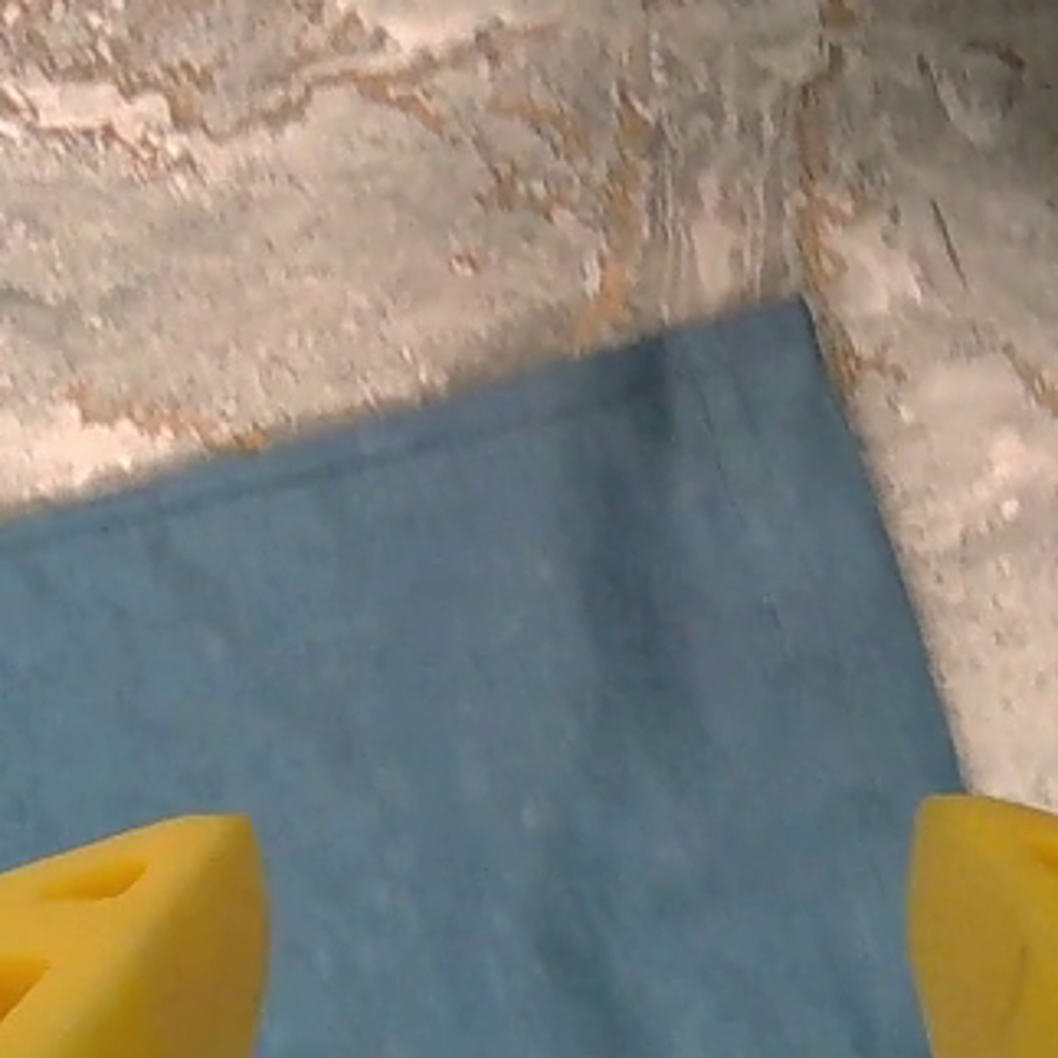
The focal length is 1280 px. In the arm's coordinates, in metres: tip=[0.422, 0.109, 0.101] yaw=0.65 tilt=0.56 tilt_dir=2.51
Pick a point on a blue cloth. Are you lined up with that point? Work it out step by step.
Blue cloth: at (548, 669)
Where the gripper would land: (687, 700)
Gap right in the image ≈ -0.020 m
Gap up in the image ≈ 0.004 m
Image right, in the arm's axes = (cos(yaw), sin(yaw)) = (cos(0.65), sin(0.65)) = (0.796, 0.605)
Image up, in the arm's axes = (-sin(yaw), cos(yaw)) = (-0.605, 0.796)
Move = gap right * image right + gap up * image up = -0.020 * (0.796, 0.605) + 0.004 * (-0.605, 0.796) = (-0.018, -0.009) m
Target = tip + move = (0.422, 0.109) + (-0.018, -0.009) = (0.404, 0.100) m
Distance to move = sqrt((-0.018)^2 + (-0.009)^2) = 0.02012 m
Lined up (within 0.02 m)? 0.02012 >= 0.02, so no
